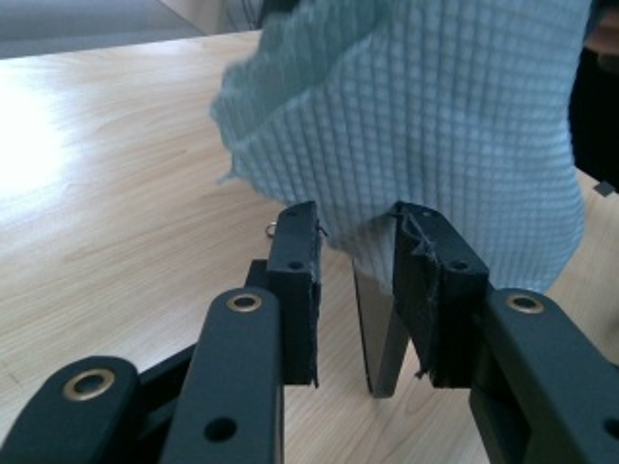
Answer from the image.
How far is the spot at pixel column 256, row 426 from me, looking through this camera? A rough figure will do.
5 cm
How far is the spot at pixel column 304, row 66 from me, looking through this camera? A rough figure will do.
12 cm
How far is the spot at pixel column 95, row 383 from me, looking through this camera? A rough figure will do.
6 cm
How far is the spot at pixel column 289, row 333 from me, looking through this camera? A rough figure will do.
8 cm
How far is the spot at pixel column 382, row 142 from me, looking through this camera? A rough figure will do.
12 cm
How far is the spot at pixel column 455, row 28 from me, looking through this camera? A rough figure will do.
11 cm
